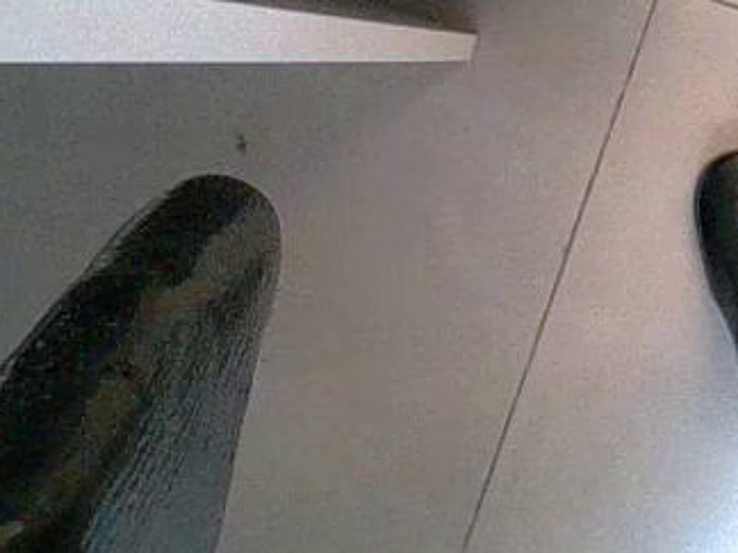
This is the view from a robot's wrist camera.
Pixel 613,481 lies at roughly sixty-six centimetres from the camera.
In terms of distance to the camera, between pixel 299,447 and pixel 711,160 the larger belongs to pixel 299,447.
Pixel 527,64 has a depth from the camera of sixty-two centimetres.
The depth of pixel 511,335 is sixty-six centimetres.
The segment joining pixel 219,144 and pixel 711,160 has a length of thirty-five centimetres.
The depth of pixel 219,144 is sixty-nine centimetres.
The Euclidean distance from pixel 511,335 to pixel 299,447 measures nineteen centimetres.
